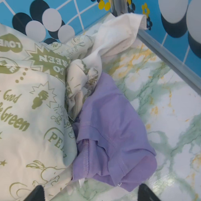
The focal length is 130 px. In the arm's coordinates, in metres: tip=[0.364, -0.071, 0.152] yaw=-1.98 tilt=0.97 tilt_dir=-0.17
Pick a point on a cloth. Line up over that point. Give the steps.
Cloth: pixel (112, 132)
Going straight down, the gripper lands at: (117, 188)
Offset right in the picture ≈ 0.005 m (measured in the arm's xy plane; from this camera angle, the point appears left of the landing spot)
Offset up in the picture ≈ 0.075 m
Picture right, in the arm's axes = (cos(yaw), sin(yaw)) = (cos(-1.98), sin(-1.98)) = (-0.398, -0.917)
Picture up, in the arm's axes = (-sin(yaw), cos(yaw)) = (0.917, -0.398)
Move = offset right × picture right + offset up × picture up = 0.005 × (-0.398, -0.917) + 0.075 × (0.917, -0.398) = (0.067, -0.034) m
New position = tip + move = (0.364, -0.071) + (0.067, -0.034) = (0.431, -0.105) m
Distance to move = √(0.067² + (-0.034)²) = 0.075 m
Lined up to begin with (within 0.02 m)? 0.075 ≥ 0.02, so no
